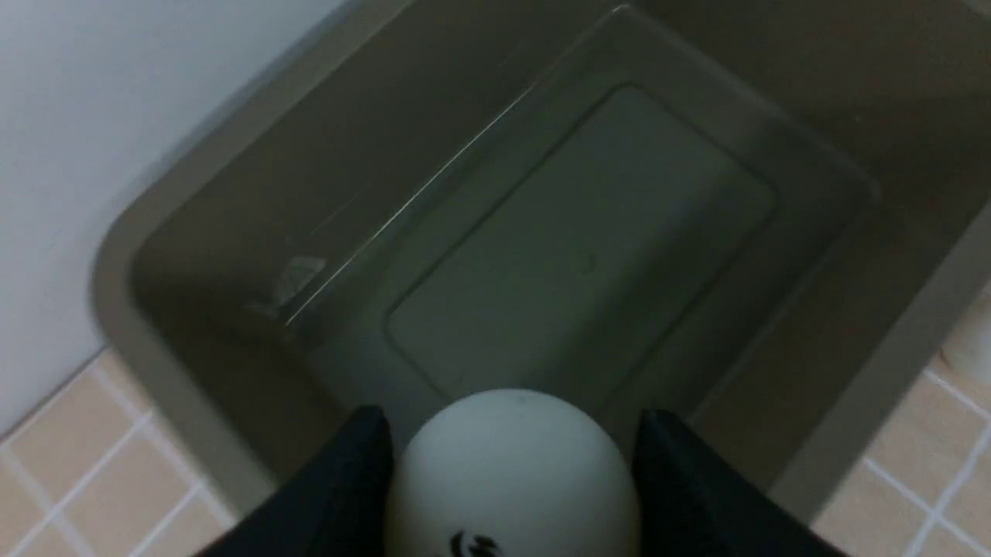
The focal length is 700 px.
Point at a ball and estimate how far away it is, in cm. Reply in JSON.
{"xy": [511, 488], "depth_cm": 8.9}
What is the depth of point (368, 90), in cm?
27.0
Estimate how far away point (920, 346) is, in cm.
21.0
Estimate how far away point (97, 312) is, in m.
0.228
